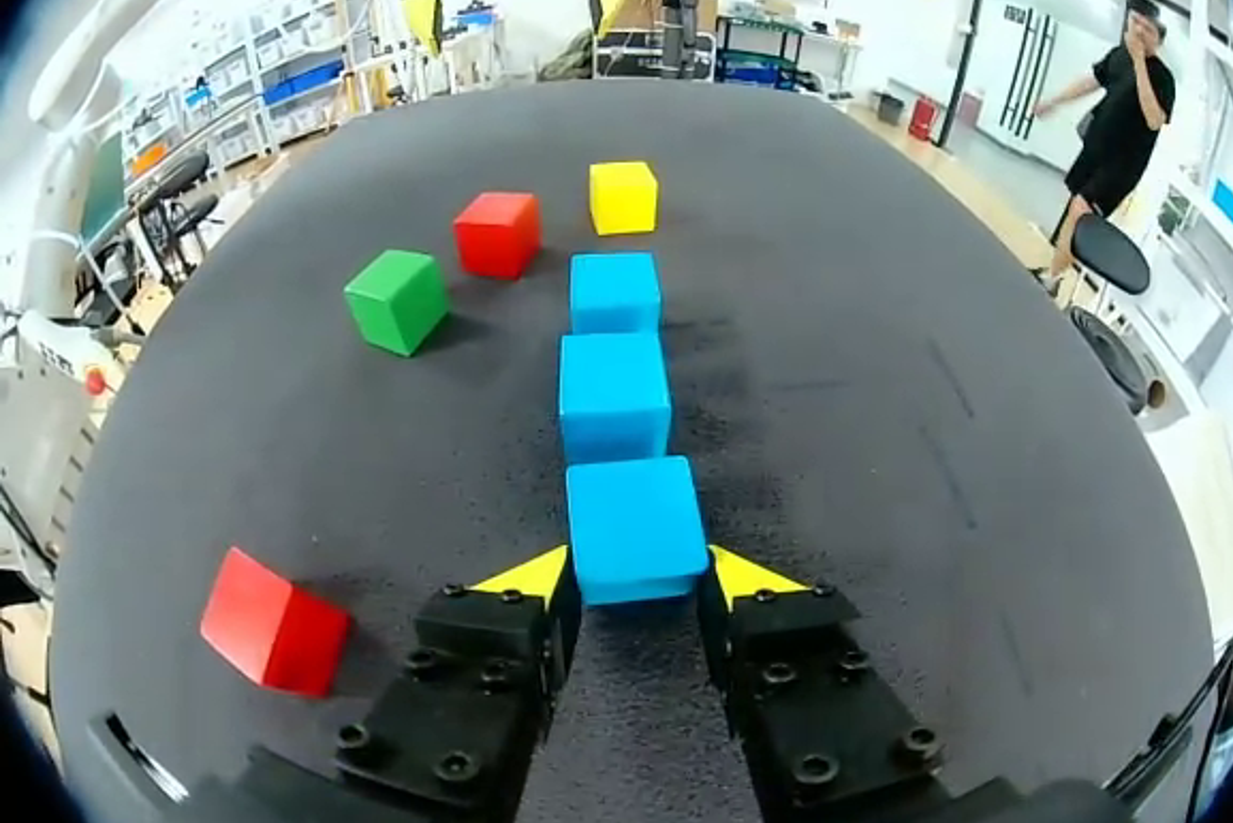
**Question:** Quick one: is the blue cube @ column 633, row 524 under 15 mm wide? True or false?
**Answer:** false

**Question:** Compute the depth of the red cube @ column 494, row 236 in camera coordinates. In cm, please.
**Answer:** The camera is 18.3 cm from the red cube @ column 494, row 236.

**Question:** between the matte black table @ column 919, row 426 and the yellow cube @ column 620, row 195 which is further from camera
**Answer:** The yellow cube.

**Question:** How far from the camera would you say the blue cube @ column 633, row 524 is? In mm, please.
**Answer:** About 93 mm from the camera.

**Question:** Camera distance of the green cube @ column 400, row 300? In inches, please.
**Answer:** About 5.9 in from the camera.

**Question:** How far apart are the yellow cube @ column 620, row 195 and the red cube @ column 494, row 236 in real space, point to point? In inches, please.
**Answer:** My estimate is 2.7 in.

